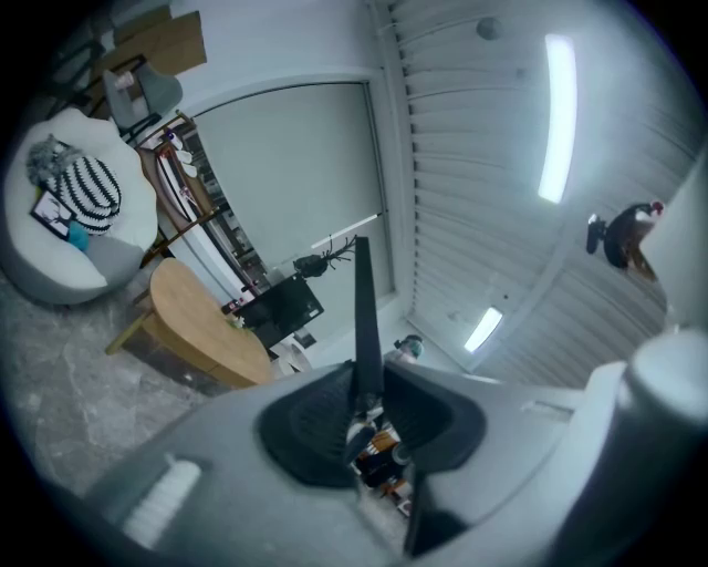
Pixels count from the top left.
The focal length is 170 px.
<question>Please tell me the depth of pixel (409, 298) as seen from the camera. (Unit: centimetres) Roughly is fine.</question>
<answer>around 356 centimetres</answer>
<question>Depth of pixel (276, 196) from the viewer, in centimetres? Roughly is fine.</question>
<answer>around 145 centimetres</answer>
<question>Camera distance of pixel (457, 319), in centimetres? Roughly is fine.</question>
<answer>around 226 centimetres</answer>
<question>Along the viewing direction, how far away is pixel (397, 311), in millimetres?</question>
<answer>around 3669 millimetres</answer>
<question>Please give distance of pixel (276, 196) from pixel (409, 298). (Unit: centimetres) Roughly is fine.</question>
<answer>around 311 centimetres</answer>
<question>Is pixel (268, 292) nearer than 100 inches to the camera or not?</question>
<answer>yes</answer>
